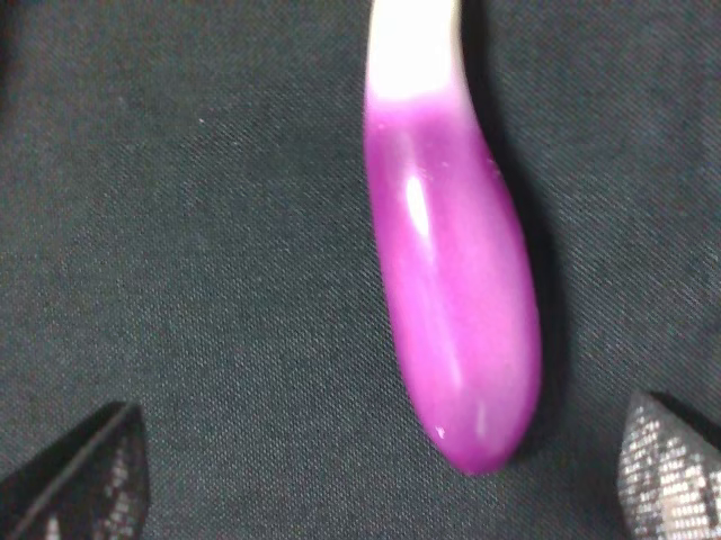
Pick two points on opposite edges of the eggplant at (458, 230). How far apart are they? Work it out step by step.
True span: about 4.7 cm
Edges: (376, 246), (517, 220)
Apparent span = sqrt((517 - 376)^2 + (246 - 220)^2) = 143 px
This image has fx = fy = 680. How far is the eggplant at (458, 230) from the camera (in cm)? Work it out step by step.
Depth = focal length * true span / apparent span = 680 * 4.7 / 143 = 22.3 cm
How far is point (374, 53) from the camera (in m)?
0.23
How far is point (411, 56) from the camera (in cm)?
22.8
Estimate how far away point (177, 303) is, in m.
0.27
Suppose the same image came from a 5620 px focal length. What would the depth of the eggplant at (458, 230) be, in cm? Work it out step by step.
Depth = focal length * true span / apparent span = 5620 * 4.7 / 143 = 184.7 cm
